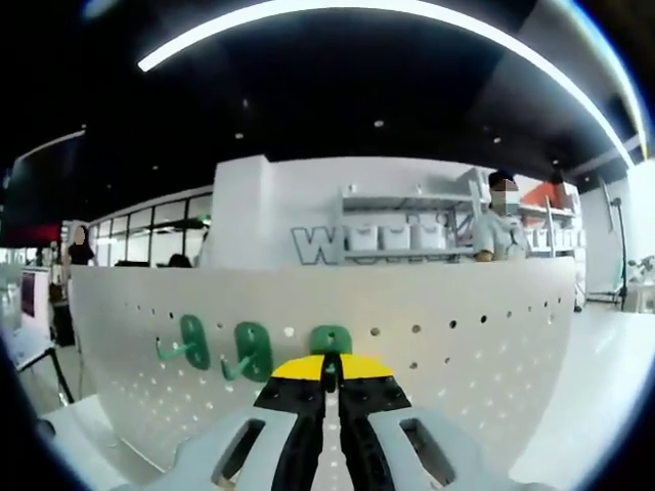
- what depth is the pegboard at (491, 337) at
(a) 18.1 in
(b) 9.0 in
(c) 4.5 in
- (c)
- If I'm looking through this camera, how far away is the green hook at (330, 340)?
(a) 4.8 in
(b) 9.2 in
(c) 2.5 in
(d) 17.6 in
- (a)
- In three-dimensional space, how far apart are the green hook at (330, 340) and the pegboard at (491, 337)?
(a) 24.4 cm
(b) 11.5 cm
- (b)
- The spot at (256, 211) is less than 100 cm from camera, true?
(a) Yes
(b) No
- (b)
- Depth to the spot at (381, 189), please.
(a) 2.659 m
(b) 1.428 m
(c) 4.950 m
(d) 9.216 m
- (a)
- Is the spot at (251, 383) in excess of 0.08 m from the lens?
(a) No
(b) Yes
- (b)
